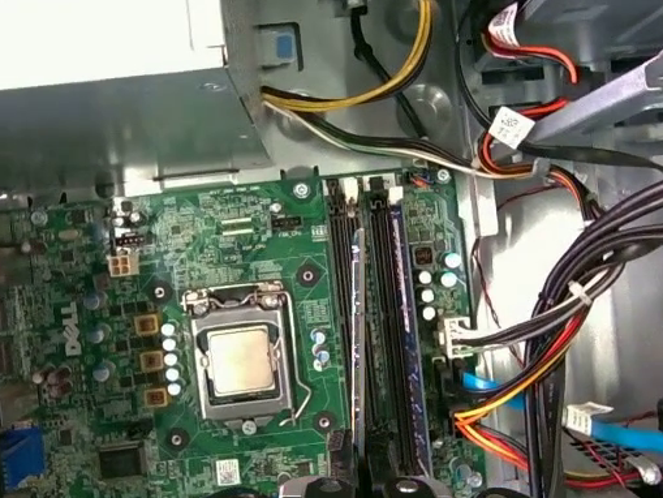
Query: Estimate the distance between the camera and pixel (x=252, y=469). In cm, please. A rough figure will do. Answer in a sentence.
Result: The depth at pixel (x=252, y=469) is 26 centimeters.
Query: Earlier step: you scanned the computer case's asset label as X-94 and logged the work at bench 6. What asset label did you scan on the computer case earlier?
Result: The asset label I scanned was X-94.
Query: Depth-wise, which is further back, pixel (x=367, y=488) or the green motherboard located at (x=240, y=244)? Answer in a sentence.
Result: Of pixel (x=367, y=488) and the green motherboard located at (x=240, y=244), the camera is farther from the green motherboard located at (x=240, y=244).
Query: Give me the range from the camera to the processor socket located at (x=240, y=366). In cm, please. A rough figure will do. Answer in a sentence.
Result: Seen from the camera, the processor socket located at (x=240, y=366) lies at a depth of 26 centimeters.
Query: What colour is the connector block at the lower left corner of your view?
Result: Blue
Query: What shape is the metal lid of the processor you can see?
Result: Roughly square
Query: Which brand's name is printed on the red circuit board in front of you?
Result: The circuit board is green, not red, and the name printed on it is Dell.
